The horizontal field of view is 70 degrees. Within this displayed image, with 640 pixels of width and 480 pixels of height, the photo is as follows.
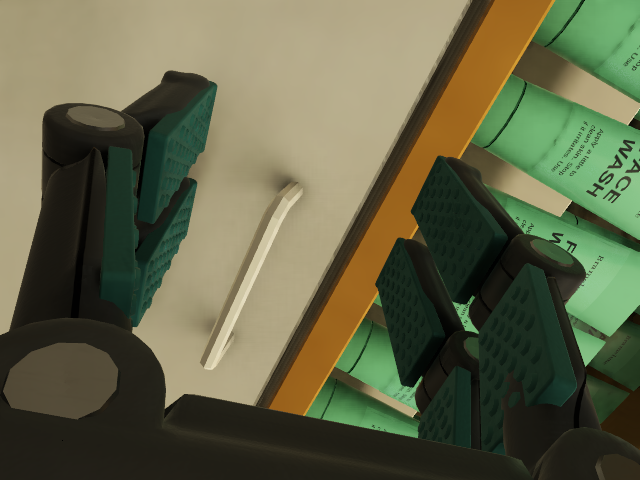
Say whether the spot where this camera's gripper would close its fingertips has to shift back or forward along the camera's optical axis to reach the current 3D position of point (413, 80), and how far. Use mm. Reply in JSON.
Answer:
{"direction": "forward", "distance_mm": 97}

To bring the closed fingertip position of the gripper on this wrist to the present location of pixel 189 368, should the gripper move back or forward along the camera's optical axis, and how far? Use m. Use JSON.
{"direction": "forward", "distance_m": 0.184}

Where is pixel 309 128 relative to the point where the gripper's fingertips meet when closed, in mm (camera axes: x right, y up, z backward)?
(-2, 54, -114)

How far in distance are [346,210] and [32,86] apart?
0.644 feet

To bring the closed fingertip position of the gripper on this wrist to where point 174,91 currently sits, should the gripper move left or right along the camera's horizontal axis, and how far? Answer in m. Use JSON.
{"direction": "left", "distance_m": 0.029}

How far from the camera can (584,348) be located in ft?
1.072

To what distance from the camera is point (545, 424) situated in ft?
0.199

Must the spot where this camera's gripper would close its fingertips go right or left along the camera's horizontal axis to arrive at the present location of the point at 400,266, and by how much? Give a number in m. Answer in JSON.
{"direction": "right", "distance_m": 0.029}

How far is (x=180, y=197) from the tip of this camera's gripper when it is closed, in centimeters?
3.5

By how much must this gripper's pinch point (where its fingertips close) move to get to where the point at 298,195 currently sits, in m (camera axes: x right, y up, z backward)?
(-0.008, 0.018, -0.116)

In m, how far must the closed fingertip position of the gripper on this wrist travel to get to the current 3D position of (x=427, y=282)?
0.039

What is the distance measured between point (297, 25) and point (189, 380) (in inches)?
9.35

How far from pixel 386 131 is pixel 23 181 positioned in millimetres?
228

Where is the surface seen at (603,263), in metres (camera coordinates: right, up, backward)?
(0.187, -0.015, -0.299)

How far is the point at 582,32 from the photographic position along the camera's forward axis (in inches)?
9.75

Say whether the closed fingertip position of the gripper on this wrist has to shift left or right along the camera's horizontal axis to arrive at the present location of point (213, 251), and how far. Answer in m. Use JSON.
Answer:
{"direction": "left", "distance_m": 0.061}

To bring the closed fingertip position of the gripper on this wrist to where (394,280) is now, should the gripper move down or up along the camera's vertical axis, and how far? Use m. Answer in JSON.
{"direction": "down", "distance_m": 0.019}

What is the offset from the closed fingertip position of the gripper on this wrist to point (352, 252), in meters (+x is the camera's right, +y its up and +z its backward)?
(0.022, -0.013, -0.129)

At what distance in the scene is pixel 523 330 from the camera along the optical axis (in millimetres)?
77

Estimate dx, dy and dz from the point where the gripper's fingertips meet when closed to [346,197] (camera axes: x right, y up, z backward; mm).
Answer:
(19, 18, -123)
